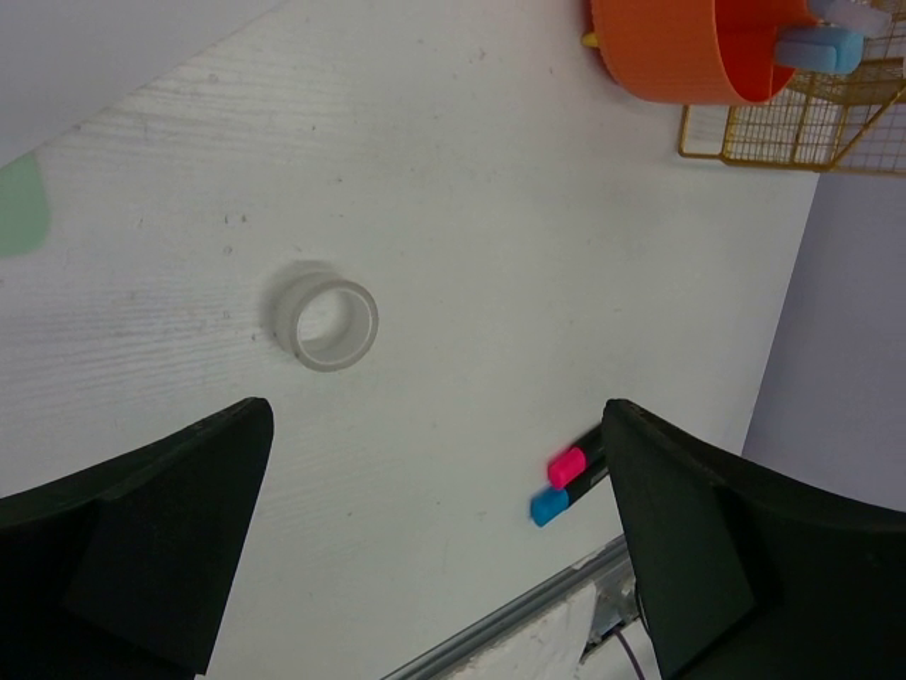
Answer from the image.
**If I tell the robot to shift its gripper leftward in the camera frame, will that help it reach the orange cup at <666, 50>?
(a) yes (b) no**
b

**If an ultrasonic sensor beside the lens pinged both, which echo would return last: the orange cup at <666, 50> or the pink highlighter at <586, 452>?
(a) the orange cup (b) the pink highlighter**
b

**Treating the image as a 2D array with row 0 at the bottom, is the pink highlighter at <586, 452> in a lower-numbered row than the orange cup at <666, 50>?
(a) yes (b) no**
a

